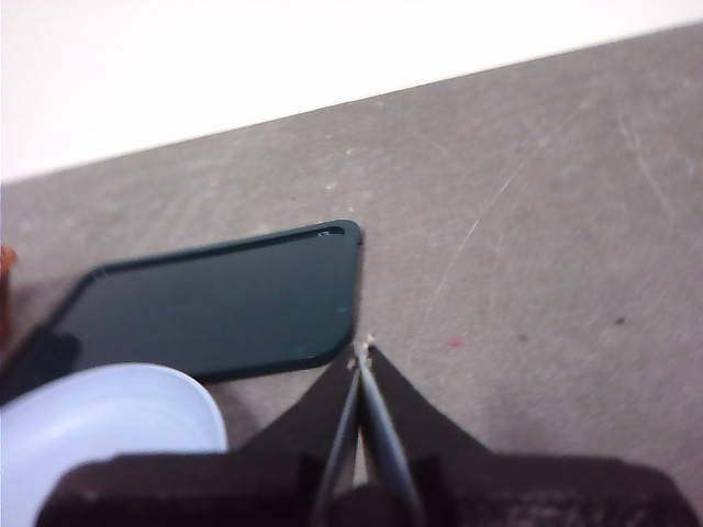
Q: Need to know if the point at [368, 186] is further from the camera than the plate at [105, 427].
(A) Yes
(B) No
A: (A) Yes
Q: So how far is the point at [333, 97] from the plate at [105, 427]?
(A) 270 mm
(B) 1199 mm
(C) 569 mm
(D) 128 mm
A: (C) 569 mm
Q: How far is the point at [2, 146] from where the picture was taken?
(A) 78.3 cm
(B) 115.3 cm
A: (A) 78.3 cm
